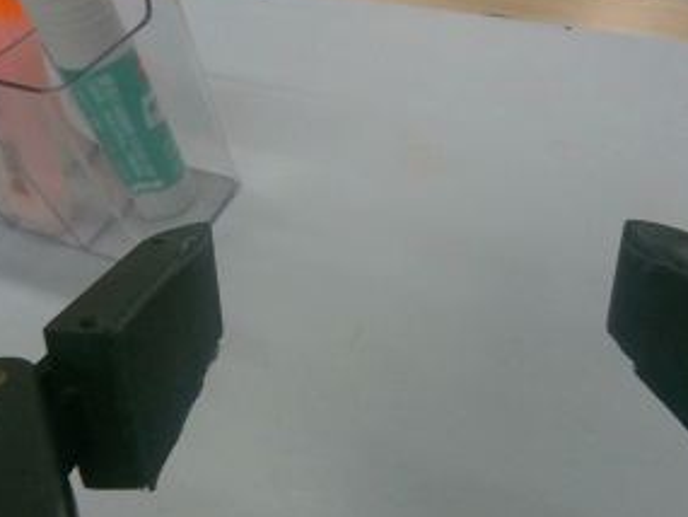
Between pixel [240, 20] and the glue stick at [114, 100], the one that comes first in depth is the glue stick at [114, 100].
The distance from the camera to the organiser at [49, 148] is 16.9 cm.
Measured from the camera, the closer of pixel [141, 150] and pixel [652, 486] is pixel [652, 486].
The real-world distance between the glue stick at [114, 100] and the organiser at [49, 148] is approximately 2.6 cm.
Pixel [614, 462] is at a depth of 15.5 cm.
